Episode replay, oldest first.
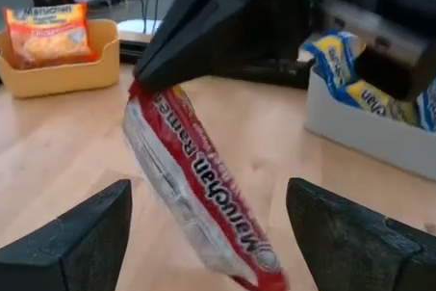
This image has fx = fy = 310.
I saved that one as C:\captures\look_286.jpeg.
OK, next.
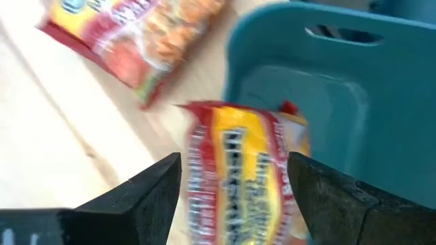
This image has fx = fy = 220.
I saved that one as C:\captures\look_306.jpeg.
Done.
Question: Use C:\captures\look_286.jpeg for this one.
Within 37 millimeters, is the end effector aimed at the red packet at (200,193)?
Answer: Yes.

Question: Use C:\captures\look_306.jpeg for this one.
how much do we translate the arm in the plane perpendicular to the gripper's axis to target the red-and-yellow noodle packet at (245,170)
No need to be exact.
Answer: Right by 5 millimeters, then down by 13 millimeters.

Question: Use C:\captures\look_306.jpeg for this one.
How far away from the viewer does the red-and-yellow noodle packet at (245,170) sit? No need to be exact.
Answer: About 128 millimeters.

